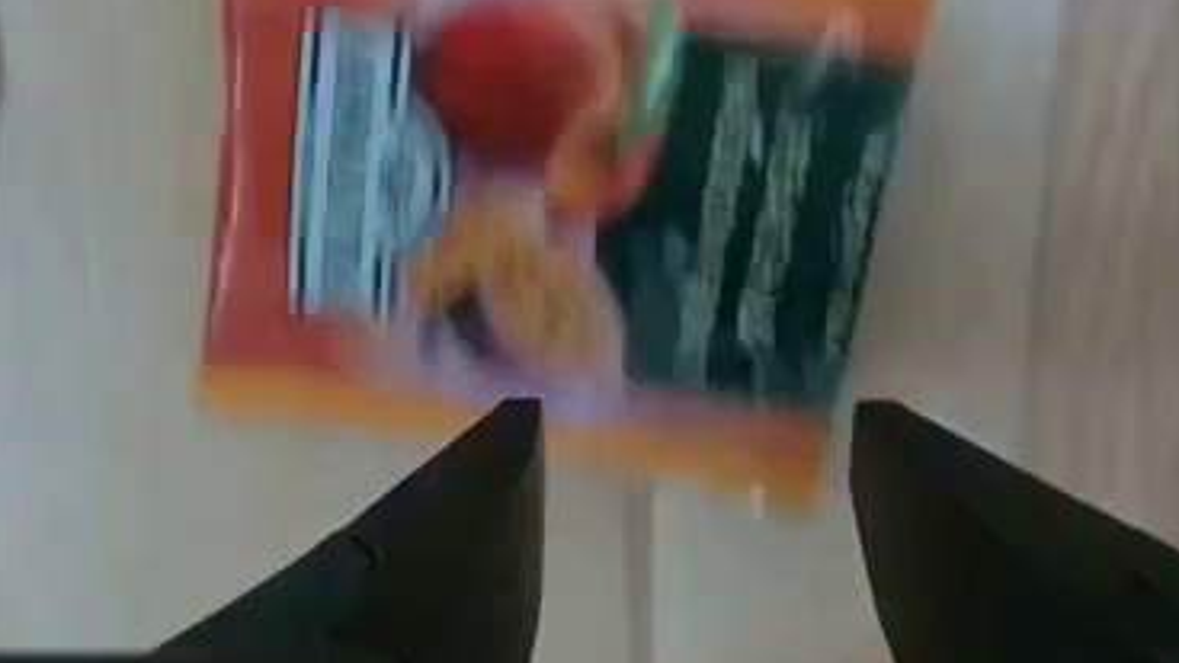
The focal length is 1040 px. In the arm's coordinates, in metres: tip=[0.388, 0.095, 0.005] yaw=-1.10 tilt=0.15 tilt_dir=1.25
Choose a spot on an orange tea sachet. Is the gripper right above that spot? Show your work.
Orange tea sachet: at (565, 180)
Where the gripper would land: (699, 398)
Error right in the image ≈ -0.015 m
Error up in the image ≈ 0.025 m
Image right, in the arm's axes = (cos(yaw), sin(yaw)) = (cos(-1.10), sin(-1.10)) = (0.454, -0.891)
Image up, in the arm's axes = (-sin(yaw), cos(yaw)) = (0.891, 0.454)
Move = error right × image right + error up × image up = -0.015 × (0.454, -0.891) + 0.025 × (0.891, 0.454) = (0.015, 0.025) m
New position = tip + move = (0.388, 0.095) + (0.015, 0.025) = (0.403, 0.120) m
Distance to move = √(0.015² + 0.025²) = 0.029 m
Lined up (within 0.02 m)? 0.029 ≥ 0.02, so no
